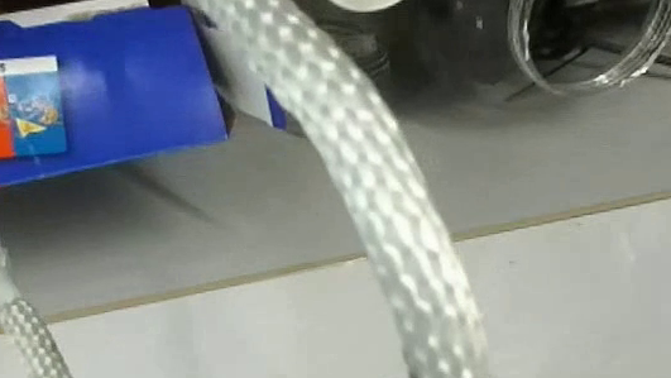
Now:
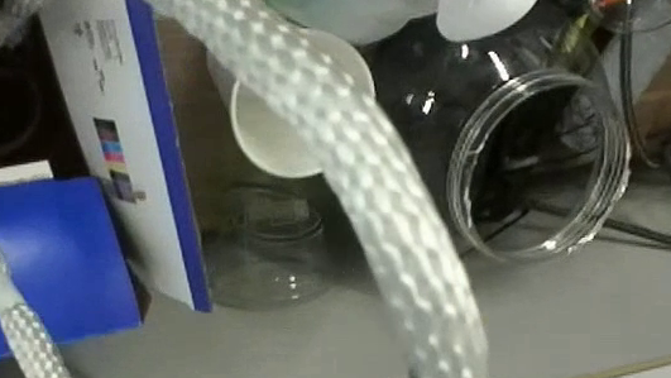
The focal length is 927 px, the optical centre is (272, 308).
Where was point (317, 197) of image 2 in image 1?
[384, 34]
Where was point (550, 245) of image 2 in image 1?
[604, 79]
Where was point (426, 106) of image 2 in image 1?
out of view
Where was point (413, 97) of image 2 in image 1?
out of view
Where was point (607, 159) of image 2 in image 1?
out of view
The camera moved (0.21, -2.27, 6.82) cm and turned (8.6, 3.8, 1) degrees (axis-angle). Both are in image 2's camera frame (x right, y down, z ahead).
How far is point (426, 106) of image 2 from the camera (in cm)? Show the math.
Same point in image 1: out of view, so can't triangulate
Depth by eye ≈ 60.6 cm
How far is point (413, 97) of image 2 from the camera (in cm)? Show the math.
Same point in image 1: out of view, so can't triangulate
Depth by eye ≈ 60.7 cm
